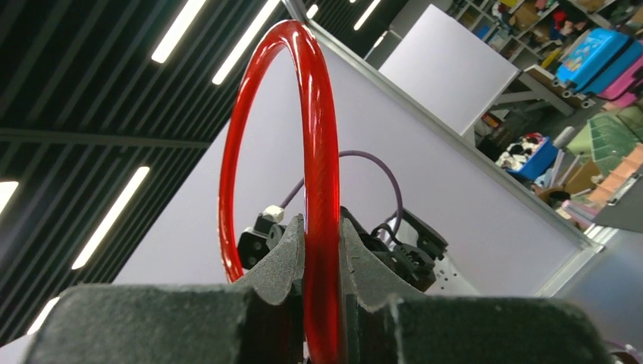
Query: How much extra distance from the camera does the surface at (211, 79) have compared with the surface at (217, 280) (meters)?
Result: 1.80
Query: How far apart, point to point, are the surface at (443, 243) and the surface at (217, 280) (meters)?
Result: 0.66
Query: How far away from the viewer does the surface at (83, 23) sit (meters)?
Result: 1.62
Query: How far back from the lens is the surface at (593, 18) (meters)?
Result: 3.90
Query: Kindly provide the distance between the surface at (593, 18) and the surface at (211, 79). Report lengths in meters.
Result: 4.47
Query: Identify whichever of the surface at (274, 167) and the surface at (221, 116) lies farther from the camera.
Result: surface at (221, 116)
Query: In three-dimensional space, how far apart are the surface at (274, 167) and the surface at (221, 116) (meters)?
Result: 2.62
